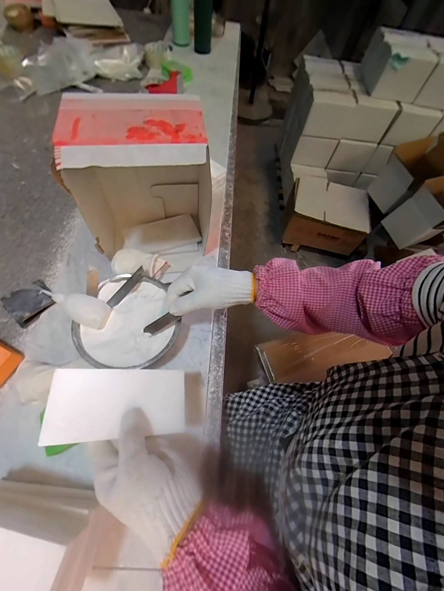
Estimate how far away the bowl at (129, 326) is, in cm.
41.6
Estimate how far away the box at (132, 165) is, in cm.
42.4
